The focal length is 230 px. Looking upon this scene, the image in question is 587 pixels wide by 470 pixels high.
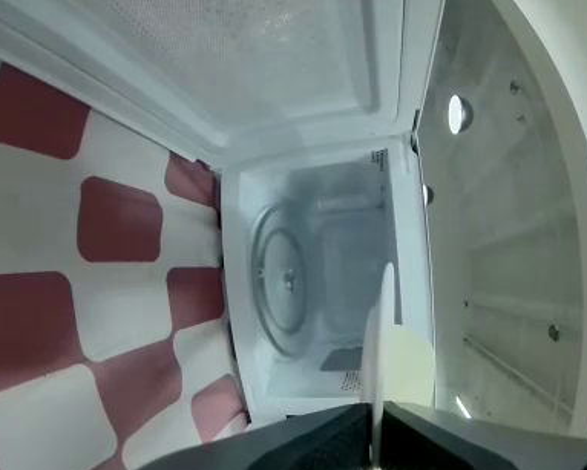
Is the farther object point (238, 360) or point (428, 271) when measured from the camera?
point (238, 360)

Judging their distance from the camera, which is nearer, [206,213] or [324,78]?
[324,78]

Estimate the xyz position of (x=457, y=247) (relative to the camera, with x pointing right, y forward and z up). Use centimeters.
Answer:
(351.1, 420.6, -13.5)

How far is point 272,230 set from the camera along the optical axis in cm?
35.7

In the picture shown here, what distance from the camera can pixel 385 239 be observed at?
0.47 meters

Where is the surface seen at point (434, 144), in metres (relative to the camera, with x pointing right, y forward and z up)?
(3.023, 4.596, 2.225)

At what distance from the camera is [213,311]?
0.28 meters

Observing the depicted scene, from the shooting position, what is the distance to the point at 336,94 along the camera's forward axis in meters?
0.18

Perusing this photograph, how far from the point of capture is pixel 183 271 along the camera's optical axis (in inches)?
10.08

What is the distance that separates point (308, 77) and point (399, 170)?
127 mm

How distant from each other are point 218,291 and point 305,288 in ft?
0.67

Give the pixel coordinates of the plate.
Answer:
(382, 342)

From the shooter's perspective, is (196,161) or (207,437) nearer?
(207,437)

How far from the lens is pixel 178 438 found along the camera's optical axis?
178 mm

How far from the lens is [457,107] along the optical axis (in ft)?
7.99

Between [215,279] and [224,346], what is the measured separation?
87 mm

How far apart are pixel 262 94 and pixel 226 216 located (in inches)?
5.83

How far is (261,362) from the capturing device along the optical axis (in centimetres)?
26.8
